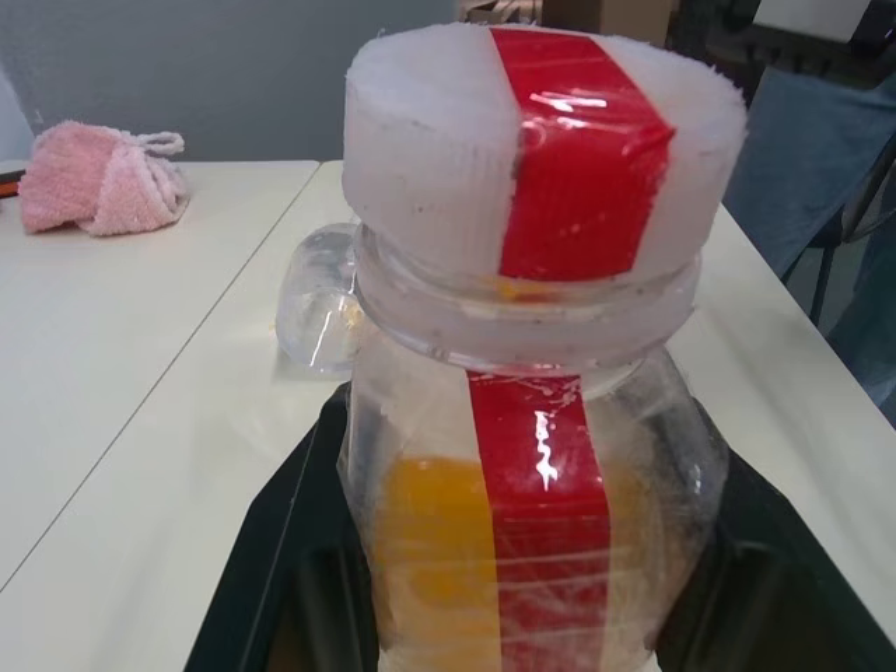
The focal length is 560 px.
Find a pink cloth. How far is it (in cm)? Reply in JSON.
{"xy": [98, 178], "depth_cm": 46.8}
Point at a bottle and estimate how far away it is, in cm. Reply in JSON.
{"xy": [534, 469], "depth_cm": 5.8}
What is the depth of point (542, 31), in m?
0.069
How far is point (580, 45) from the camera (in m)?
0.066
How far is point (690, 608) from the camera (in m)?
0.064
